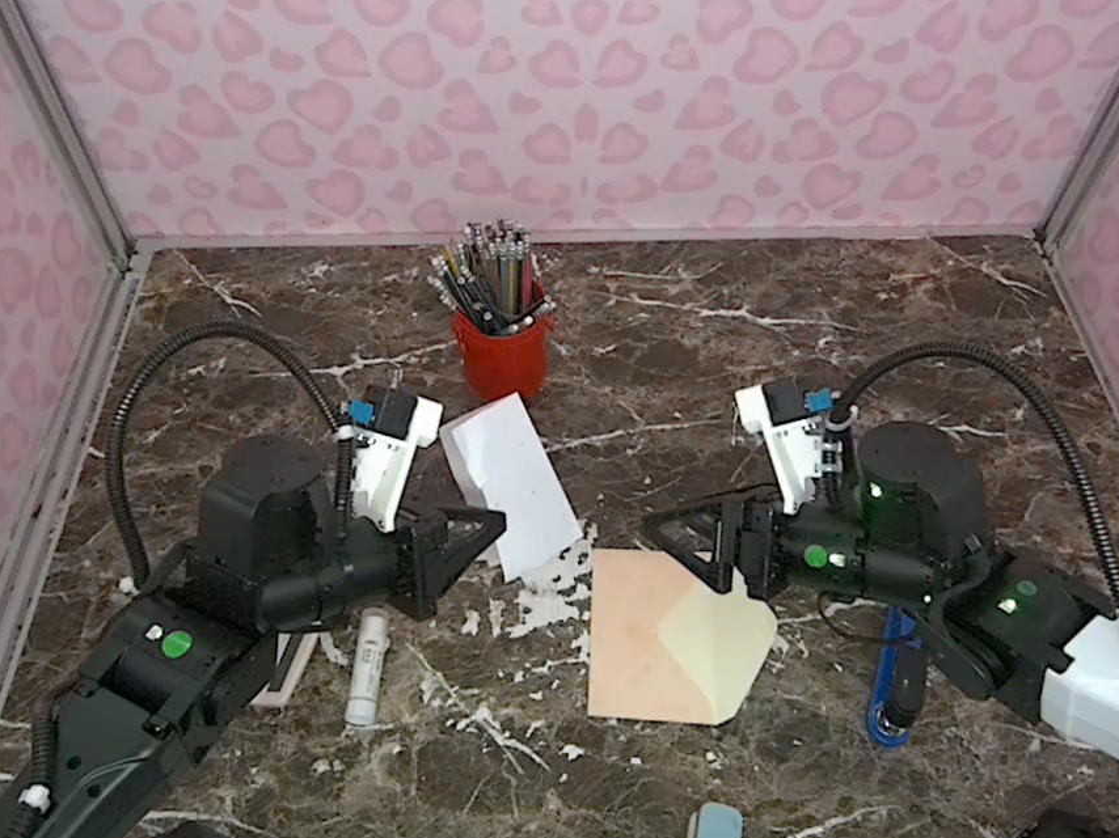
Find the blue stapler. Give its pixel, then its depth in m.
(878, 688), 0.869 m
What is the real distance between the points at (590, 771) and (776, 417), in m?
0.370
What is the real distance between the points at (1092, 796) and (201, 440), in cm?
89.8
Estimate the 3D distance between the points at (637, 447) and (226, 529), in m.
0.568
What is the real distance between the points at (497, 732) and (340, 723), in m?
0.138
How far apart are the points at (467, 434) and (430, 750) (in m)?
0.313
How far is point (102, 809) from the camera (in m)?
0.476
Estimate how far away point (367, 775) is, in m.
0.832
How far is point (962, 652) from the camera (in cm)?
56.5
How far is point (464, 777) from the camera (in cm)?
83.1
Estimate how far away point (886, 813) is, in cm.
81.0
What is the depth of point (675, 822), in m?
0.806
